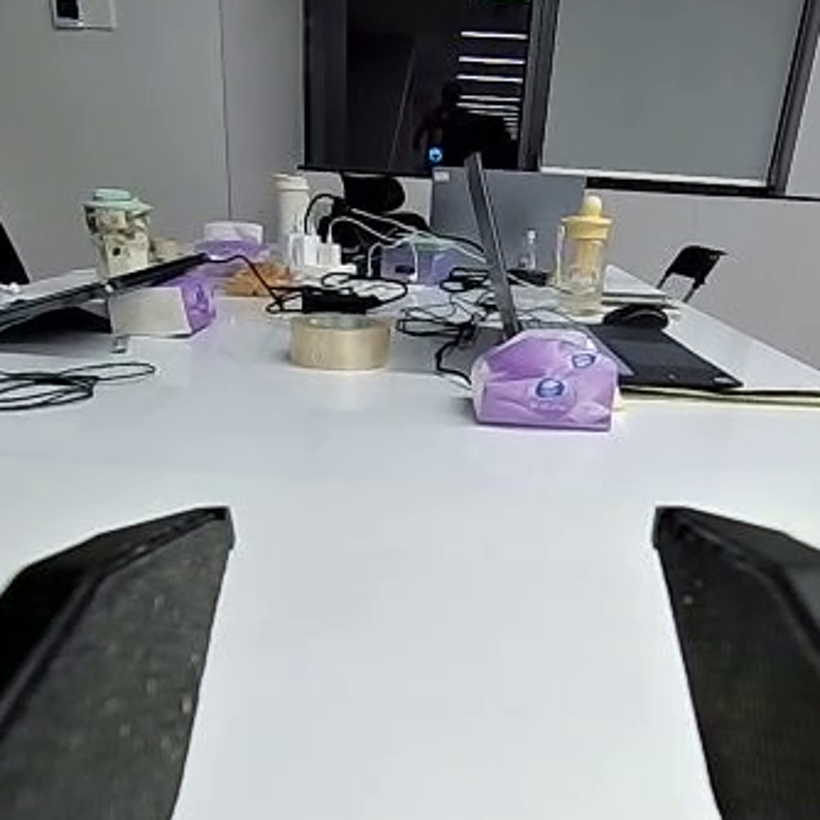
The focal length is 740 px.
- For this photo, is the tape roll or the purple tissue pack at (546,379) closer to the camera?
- The purple tissue pack.
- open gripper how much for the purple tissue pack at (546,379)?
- 8.6 cm.
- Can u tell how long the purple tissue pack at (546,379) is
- 12.4 cm.
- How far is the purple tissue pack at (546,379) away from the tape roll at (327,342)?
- 27.6 cm.
